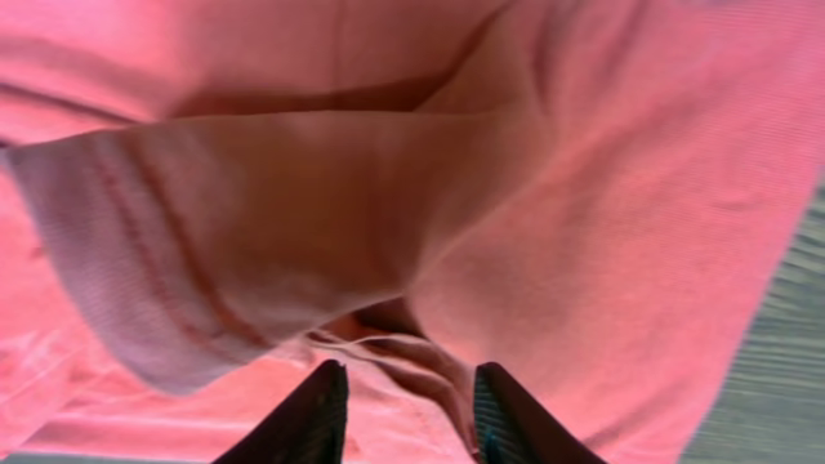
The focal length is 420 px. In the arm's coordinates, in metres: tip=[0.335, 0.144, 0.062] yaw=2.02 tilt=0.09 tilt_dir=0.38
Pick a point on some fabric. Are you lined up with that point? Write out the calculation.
Fabric: pixel (419, 188)
Going straight down, the gripper lands at: (410, 233)
Offset right in the image: about 0.003 m
Offset up in the image: about 0.023 m
Image right, in the arm's axes = (cos(yaw), sin(yaw)) = (cos(2.02), sin(2.02)) = (-0.434, 0.901)
Image up, in the arm's axes = (-sin(yaw), cos(yaw)) = (-0.901, -0.434)
Move = offset right * image right + offset up * image up = 0.003 * (-0.434, 0.901) + 0.023 * (-0.901, -0.434) = (-0.022, -0.007) m
Goal = tip + move = (0.335, 0.144) + (-0.022, -0.007) = (0.313, 0.137) m
Length of the move = sqrt((-0.022)^2 + (-0.007)^2) = 0.023 m
Lined up (within 0.02 m)? 0.023 >= 0.02, so no
